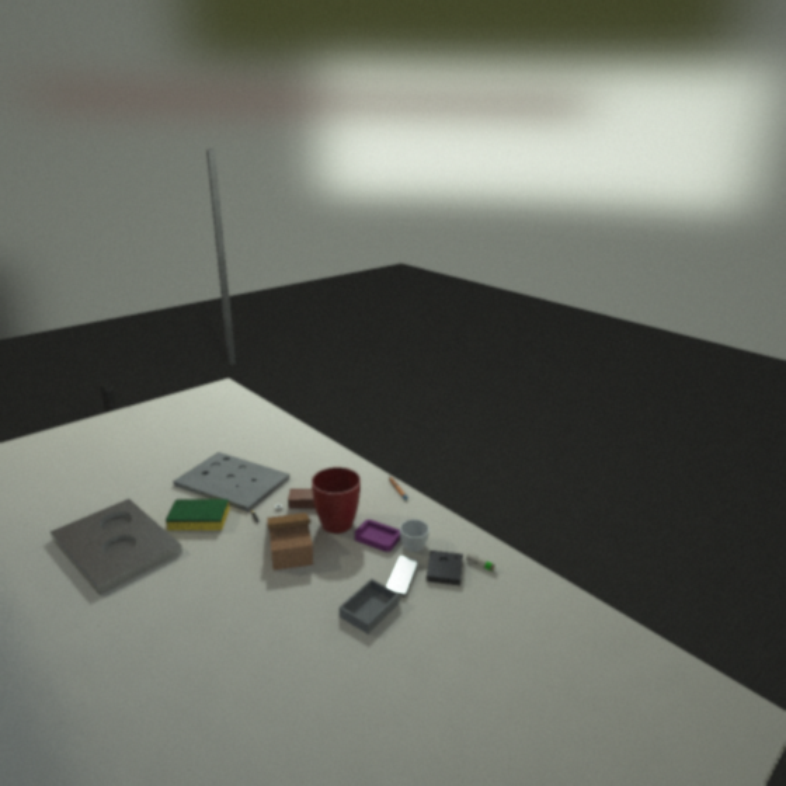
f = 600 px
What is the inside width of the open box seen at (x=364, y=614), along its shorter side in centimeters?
5.0

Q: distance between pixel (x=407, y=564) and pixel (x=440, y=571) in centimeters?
5.7

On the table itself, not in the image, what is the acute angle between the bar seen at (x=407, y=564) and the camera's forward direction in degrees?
16

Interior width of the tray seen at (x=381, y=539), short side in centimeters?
3.9

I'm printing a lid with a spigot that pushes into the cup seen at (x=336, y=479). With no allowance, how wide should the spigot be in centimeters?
8.5

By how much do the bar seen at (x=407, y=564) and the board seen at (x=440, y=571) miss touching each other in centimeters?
1.8

